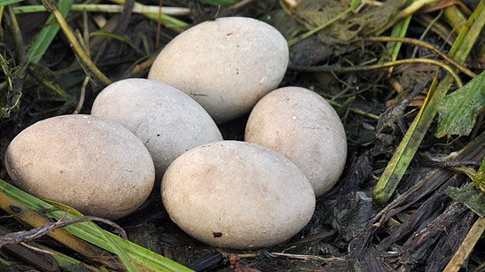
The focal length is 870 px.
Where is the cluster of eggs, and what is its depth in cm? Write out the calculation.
Pixel: (194, 140)
Opposite edges: (5, 159), (343, 129)
Size in pixels = √((343 − 5)² + (159 − 129)²) = 339 px
Physical size ≈ 11.1 cm
Distance from the camera = focal length × physical size / size in pixels = 870 × 11.1 / 339 = 28.5 cm
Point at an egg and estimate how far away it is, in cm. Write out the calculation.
Pixel: (237, 196)
Opposite edges: (160, 185), (315, 205)
Size in pixels = √((315 − 160)² + (205 − 185)²) = 156 px
Physical size ≈ 4.9 cm
Distance from the camera = focal length × physical size / size in pixels = 870 × 4.9 / 156 = 27.3 cm
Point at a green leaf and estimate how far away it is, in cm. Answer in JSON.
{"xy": [464, 105], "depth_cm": 29.3}
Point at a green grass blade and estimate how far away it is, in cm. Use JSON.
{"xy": [431, 105], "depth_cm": 30.6}
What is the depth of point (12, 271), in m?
0.252
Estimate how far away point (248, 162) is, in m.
0.278
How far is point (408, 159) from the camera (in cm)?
29.5
